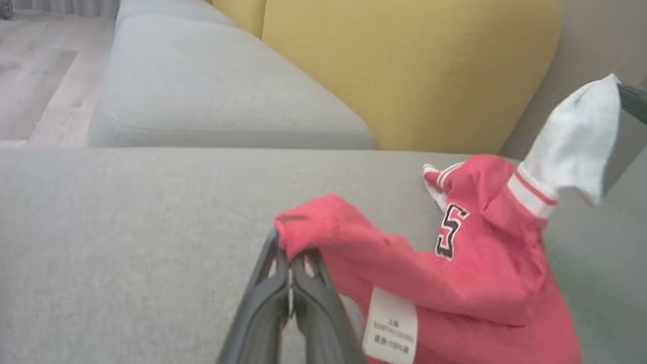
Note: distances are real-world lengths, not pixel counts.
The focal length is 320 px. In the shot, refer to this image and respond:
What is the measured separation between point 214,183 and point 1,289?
18.5cm

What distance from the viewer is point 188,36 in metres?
0.985

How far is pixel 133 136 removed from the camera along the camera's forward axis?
48.1cm

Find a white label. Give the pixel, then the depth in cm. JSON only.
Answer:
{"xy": [390, 327], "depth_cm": 11.8}

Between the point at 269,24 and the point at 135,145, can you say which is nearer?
the point at 135,145

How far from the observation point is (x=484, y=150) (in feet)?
2.613

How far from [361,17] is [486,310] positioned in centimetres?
84.3

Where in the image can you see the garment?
(444, 266)

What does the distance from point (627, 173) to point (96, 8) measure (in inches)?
150.44

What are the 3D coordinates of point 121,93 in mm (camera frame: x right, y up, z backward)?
(-363, 161, -547)

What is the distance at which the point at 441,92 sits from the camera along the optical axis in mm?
667

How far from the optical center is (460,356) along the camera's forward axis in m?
0.147

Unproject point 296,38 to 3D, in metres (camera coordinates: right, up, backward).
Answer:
(-0.100, 0.508, -1.172)

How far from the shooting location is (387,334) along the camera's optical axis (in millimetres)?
117

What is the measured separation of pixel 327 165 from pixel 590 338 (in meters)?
0.302

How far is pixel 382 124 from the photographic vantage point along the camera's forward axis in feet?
2.541

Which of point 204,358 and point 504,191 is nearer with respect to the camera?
point 204,358

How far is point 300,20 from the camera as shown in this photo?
114.7 centimetres

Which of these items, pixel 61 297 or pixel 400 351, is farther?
pixel 61 297
